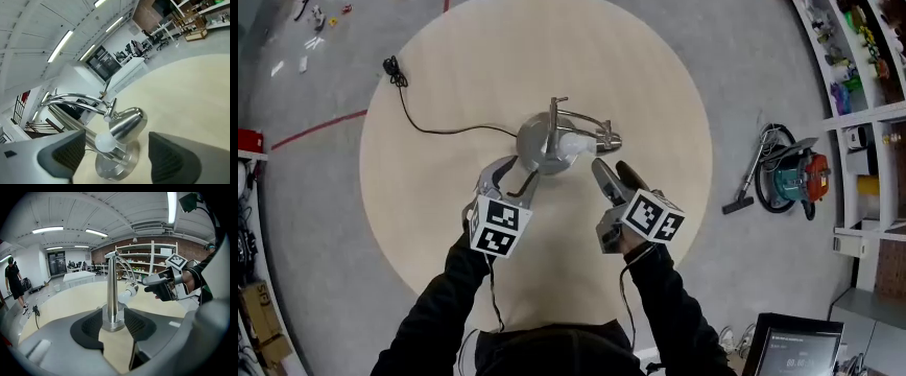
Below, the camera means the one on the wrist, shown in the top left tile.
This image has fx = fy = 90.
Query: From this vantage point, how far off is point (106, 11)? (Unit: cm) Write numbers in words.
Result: two hundred ninety-eight centimetres
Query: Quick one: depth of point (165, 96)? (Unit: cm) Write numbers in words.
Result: twenty-eight centimetres
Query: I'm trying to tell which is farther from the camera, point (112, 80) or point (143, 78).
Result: point (112, 80)
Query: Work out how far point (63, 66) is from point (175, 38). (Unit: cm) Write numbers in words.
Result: five hundred thirty-four centimetres
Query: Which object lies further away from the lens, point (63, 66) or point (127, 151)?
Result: point (63, 66)
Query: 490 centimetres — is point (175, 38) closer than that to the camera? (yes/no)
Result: yes
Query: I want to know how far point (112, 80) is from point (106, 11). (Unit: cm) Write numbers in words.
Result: three hundred sixty-eight centimetres
